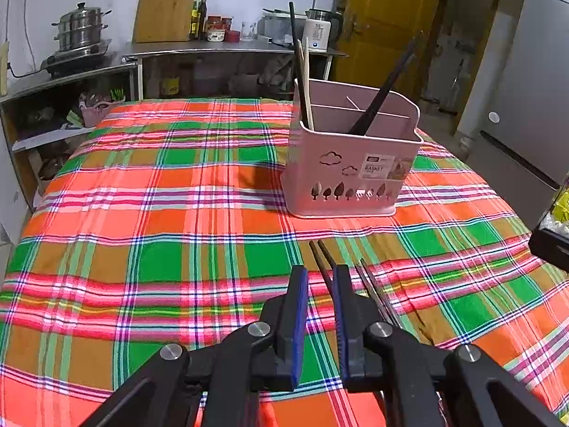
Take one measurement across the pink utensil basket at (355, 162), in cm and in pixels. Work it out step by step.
Physical size ≈ 17.5 cm
Edges: (341, 217), (363, 86)
Size in pixels = √((363 − 341)² + (217 − 86)²) = 133 px
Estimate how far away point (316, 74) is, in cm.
165.2
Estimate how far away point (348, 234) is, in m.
0.334
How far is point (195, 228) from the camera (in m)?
0.284
